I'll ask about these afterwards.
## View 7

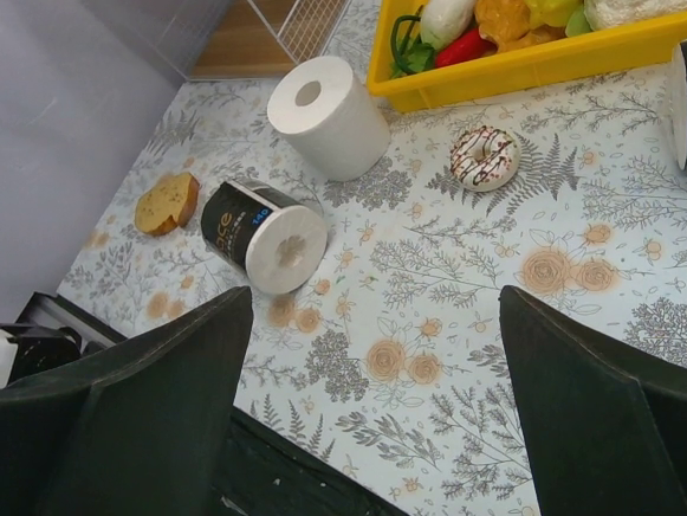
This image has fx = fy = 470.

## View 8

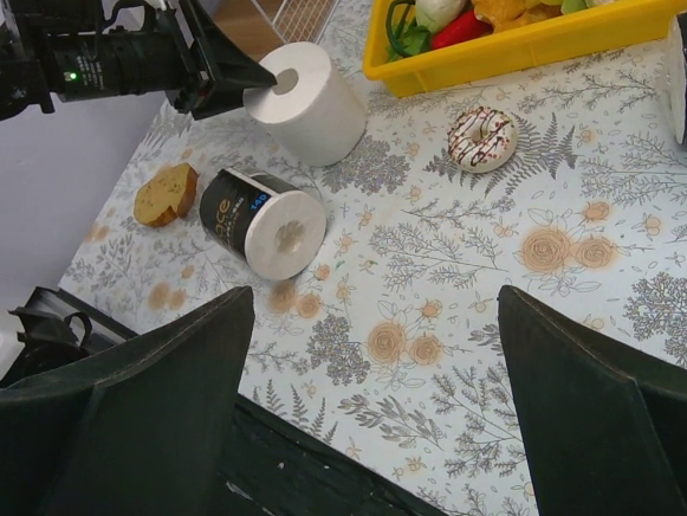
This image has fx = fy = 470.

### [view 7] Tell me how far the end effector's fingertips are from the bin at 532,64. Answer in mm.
My estimate: 405 millimeters.

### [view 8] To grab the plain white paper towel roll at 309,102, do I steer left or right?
Left!

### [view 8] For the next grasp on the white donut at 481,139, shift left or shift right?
That's right.

